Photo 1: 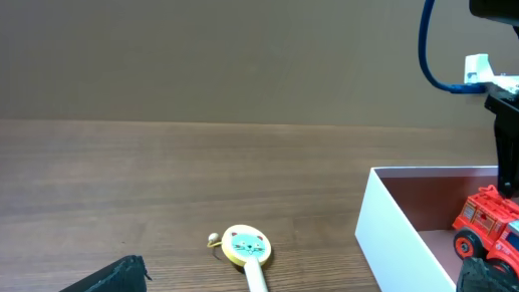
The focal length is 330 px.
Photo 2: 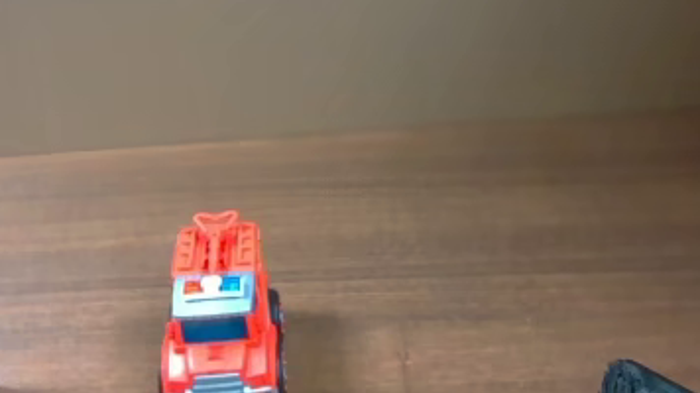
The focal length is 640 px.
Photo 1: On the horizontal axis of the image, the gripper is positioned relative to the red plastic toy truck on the left.
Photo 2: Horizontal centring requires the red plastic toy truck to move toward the right.
